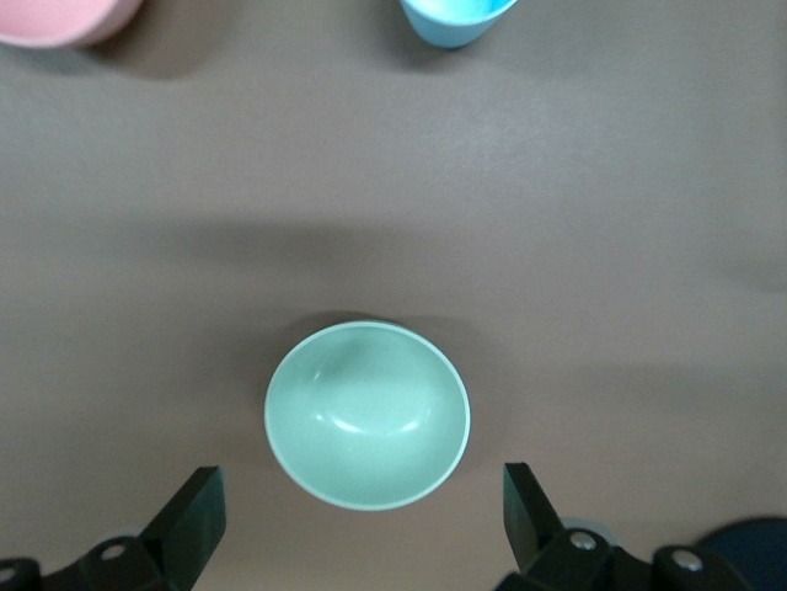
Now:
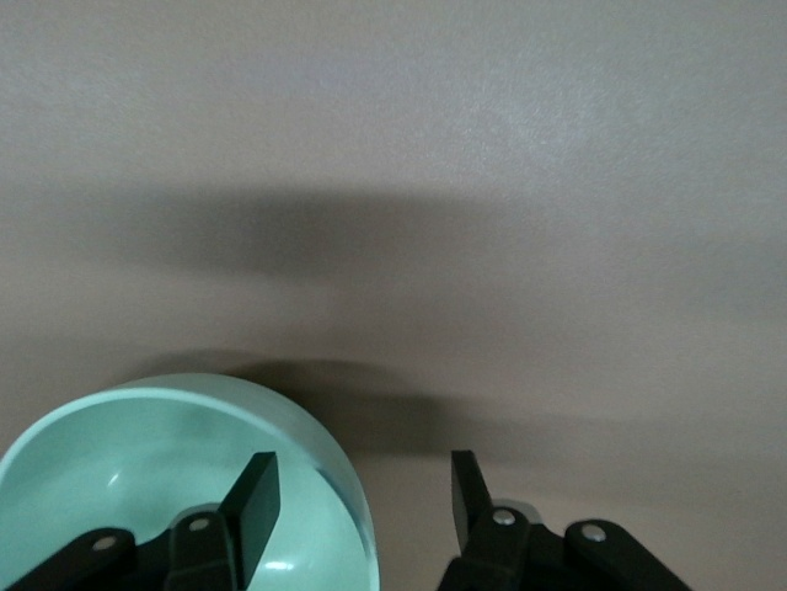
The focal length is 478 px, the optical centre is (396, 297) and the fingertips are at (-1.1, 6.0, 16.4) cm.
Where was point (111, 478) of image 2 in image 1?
[316, 375]
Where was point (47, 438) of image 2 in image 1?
[292, 360]
